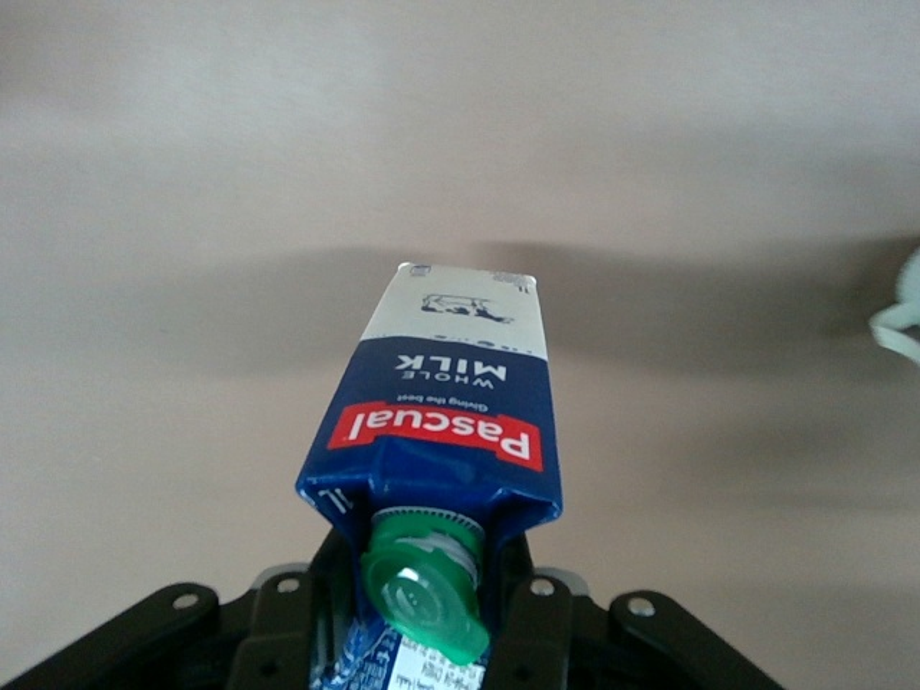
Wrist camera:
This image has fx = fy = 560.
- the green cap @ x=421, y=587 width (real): 2.8 cm.
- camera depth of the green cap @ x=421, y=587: 12.9 cm.
